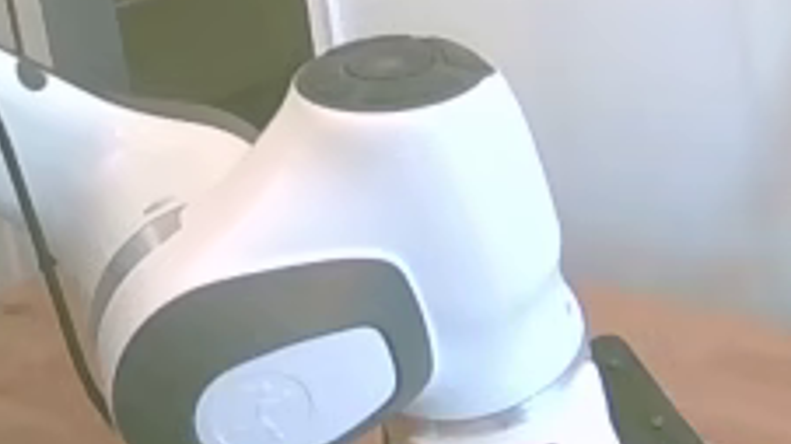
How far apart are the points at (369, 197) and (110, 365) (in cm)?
10.5
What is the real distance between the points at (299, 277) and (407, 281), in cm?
3.9
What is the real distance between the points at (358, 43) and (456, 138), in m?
0.061
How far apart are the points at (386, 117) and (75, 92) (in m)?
0.152
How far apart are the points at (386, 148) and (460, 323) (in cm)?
7.4
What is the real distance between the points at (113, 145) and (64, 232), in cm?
4.1
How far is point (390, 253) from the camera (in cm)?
47.1
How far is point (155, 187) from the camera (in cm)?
52.1
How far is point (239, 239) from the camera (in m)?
0.464
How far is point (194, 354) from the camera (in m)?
0.448
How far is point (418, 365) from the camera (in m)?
0.476
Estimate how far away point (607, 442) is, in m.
0.499
